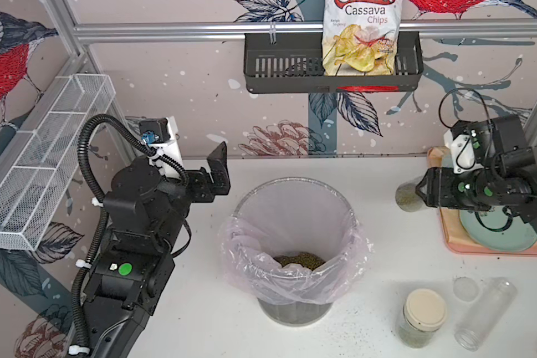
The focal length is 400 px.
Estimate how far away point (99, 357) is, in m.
0.43
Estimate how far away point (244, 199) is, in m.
0.80
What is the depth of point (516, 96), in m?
1.12
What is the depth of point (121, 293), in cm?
46.3
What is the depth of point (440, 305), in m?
0.78
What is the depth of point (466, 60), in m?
1.06
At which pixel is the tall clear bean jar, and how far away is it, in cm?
(467, 336), 85.0 cm
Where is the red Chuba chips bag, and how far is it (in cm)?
(359, 36), 89.0 cm
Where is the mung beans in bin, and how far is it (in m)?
(305, 259), 0.997 m
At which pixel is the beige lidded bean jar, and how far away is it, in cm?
(425, 310), 77.1 cm
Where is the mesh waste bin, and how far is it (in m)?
(300, 313), 0.850 m
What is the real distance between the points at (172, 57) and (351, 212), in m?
0.64
